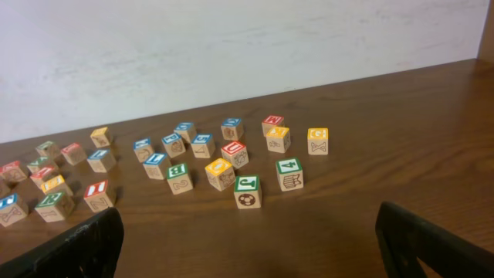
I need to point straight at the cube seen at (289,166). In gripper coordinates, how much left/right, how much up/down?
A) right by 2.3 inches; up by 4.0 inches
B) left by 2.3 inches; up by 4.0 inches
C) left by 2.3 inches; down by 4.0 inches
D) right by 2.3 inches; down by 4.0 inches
D
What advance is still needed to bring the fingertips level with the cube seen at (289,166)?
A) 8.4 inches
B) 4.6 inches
A
